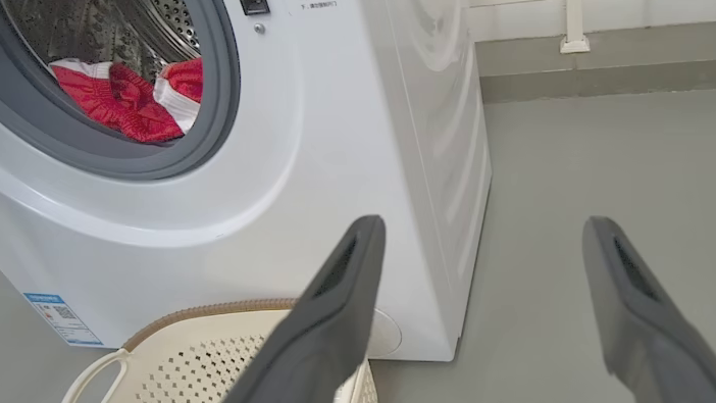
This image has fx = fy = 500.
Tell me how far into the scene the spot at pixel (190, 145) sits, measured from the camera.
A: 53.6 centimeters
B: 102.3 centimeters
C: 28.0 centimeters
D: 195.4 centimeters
A
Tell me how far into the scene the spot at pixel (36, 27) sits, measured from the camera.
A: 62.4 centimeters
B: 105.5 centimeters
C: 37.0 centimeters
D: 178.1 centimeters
A
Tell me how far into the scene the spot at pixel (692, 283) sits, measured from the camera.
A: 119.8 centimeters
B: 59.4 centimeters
B
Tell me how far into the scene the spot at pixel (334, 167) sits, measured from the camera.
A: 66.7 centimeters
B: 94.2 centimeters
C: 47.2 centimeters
C
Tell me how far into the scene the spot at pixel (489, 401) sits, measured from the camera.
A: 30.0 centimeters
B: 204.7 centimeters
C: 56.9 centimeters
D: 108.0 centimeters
C
